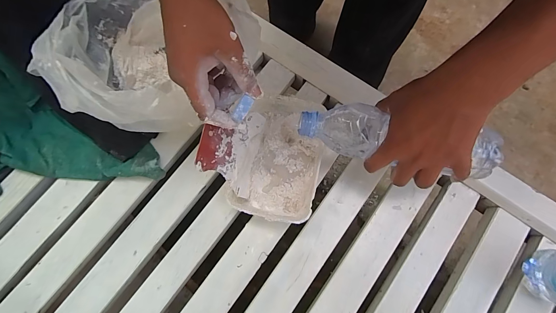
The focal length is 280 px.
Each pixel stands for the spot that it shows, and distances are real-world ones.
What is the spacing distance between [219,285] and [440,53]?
94.9 centimetres

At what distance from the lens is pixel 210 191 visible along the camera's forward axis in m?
0.425

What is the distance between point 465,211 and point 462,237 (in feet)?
0.127

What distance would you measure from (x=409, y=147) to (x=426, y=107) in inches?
1.68

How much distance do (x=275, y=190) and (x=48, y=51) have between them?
312 millimetres

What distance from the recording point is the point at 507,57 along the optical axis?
0.710 feet

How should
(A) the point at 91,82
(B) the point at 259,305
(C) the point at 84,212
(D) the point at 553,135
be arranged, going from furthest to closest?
1. (D) the point at 553,135
2. (C) the point at 84,212
3. (B) the point at 259,305
4. (A) the point at 91,82

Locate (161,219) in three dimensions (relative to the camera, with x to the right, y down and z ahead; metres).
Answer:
(-0.165, 0.090, 0.395)

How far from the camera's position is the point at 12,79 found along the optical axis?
15.55 inches

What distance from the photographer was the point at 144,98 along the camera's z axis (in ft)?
1.060

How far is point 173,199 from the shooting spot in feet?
1.321

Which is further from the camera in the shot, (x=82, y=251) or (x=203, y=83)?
(x=82, y=251)

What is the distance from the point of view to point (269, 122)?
1.394 ft

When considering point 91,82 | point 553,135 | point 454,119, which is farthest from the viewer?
point 553,135

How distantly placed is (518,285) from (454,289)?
8.5 centimetres

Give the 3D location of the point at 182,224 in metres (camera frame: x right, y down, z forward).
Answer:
(-0.142, 0.101, 0.414)

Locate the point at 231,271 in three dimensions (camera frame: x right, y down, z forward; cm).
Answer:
(-6.3, 15.4, 37.6)

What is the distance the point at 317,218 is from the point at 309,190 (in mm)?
45

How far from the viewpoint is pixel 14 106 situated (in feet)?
1.338

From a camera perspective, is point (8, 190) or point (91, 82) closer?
point (91, 82)

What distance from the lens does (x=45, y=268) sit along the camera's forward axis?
14.98 inches

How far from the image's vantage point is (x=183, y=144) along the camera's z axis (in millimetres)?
424

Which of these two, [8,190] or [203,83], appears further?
[8,190]
